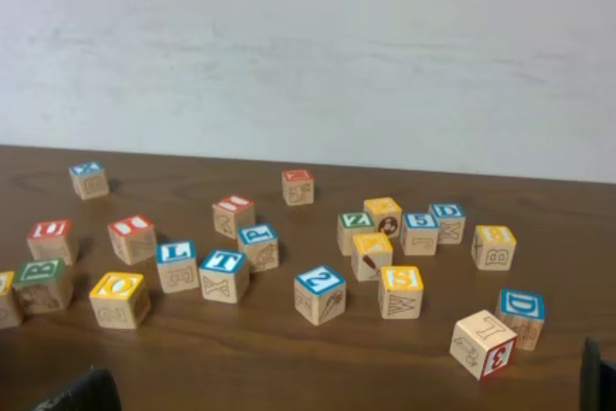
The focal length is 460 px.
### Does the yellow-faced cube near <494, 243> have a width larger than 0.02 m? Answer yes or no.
yes

